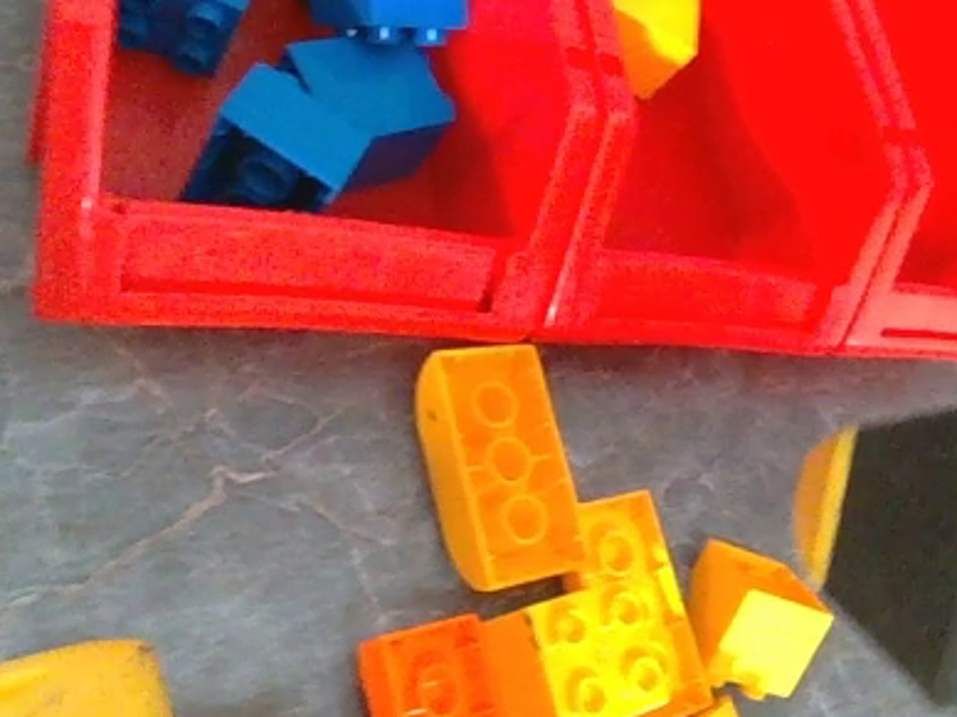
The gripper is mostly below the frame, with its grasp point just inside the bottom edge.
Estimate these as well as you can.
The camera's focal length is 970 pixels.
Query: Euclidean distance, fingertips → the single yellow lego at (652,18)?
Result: 0.291 meters
